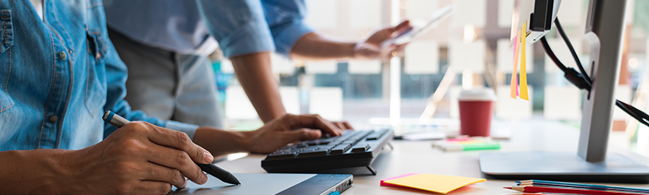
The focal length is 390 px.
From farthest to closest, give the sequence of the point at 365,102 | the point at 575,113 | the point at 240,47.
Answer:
the point at 365,102 → the point at 575,113 → the point at 240,47

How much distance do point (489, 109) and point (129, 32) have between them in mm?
1005

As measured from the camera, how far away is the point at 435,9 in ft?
6.51

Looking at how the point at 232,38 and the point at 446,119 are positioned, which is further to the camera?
the point at 446,119

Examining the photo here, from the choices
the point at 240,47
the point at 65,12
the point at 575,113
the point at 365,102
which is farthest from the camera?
the point at 365,102

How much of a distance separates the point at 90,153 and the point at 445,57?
186cm

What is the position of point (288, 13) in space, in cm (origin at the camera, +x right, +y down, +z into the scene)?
(-13, -29, 135)

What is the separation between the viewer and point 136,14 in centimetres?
103

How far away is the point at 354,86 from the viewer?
2.22 meters

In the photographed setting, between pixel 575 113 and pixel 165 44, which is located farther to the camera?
pixel 575 113

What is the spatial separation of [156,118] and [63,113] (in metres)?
0.28

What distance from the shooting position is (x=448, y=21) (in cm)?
202

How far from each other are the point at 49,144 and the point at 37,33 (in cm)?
17

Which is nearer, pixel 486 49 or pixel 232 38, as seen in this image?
pixel 232 38

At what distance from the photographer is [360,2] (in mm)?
2127

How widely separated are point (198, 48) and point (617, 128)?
77.7 inches

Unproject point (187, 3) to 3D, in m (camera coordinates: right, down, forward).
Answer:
(-0.37, -0.25, 1.06)

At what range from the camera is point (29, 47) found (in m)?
0.54

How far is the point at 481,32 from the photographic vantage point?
1.99m

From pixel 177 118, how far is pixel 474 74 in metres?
1.48

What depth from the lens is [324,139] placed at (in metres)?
0.75

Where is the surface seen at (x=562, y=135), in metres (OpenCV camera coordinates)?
(0.69, 0.11, 1.13)

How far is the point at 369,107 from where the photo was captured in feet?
7.27
